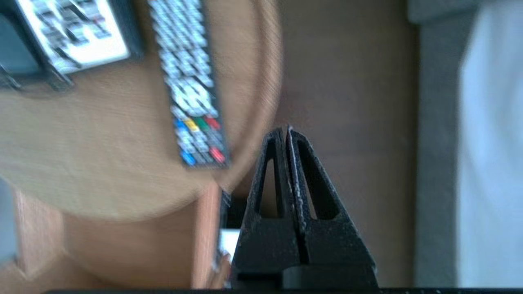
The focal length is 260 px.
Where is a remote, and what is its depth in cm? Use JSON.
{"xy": [177, 14], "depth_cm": 24.8}
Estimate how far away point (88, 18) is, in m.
0.24
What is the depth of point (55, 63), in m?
0.25
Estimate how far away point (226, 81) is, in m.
0.28
